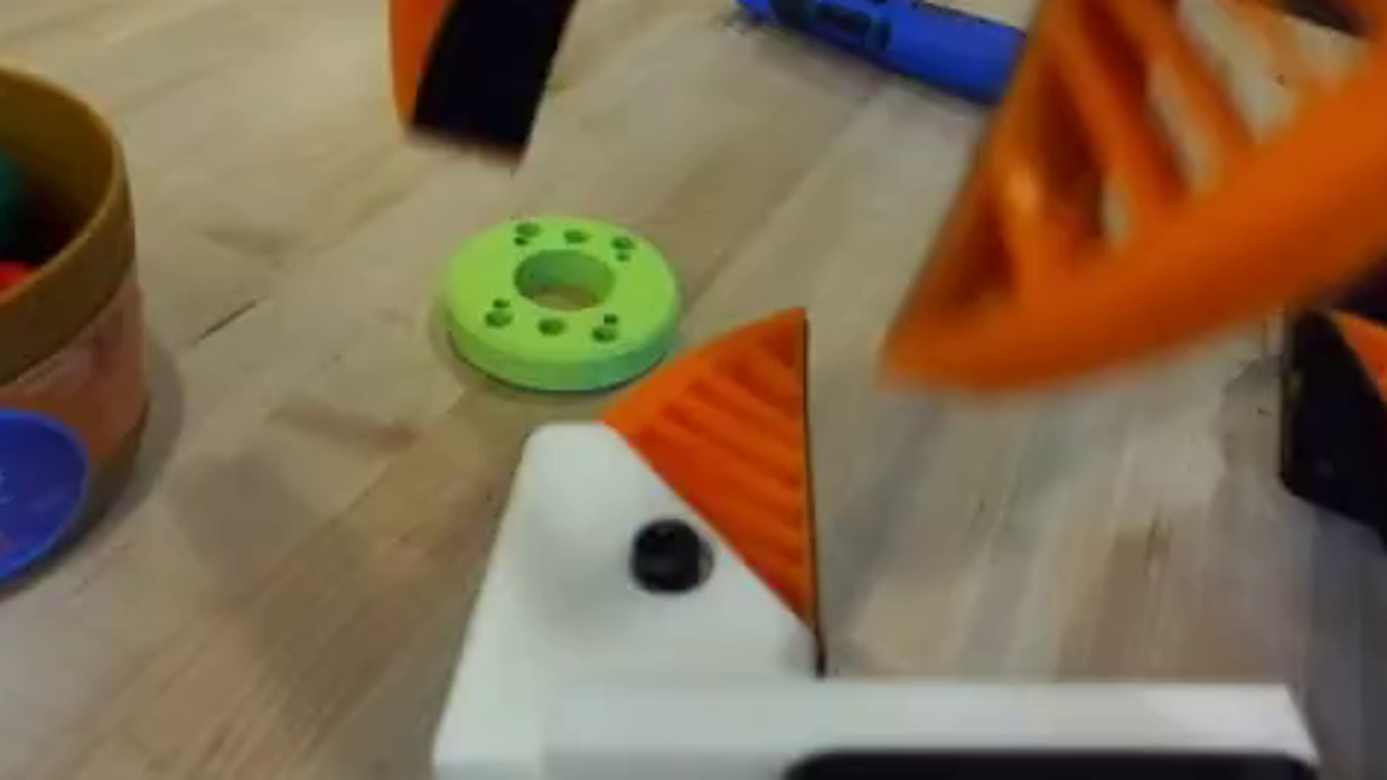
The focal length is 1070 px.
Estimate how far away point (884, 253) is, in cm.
50.1
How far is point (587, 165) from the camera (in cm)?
50.9
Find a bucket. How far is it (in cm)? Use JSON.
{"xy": [10, 385], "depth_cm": 25.1}
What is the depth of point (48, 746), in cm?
26.1
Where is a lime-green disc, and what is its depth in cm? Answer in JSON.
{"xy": [558, 282], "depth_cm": 42.6}
